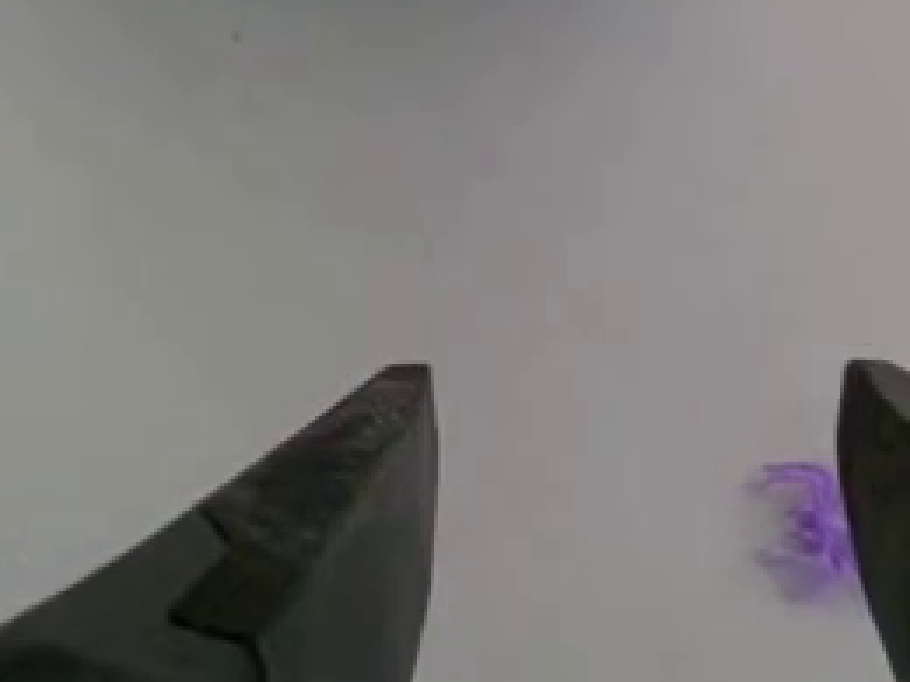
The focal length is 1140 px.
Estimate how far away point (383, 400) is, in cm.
9.5
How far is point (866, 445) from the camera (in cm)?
9.9
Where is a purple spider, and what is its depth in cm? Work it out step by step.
Position in the image: (817, 564)
Opposite edges: (788, 462), (815, 592)
Apparent size = √((815 − 788)² + (592 − 462)²) = 133 px
Real size ≈ 2.4 cm
Depth = focal length × real size / apparent size = 1140 × 2.4 / 133 = 20.6 cm
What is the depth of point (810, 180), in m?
0.252
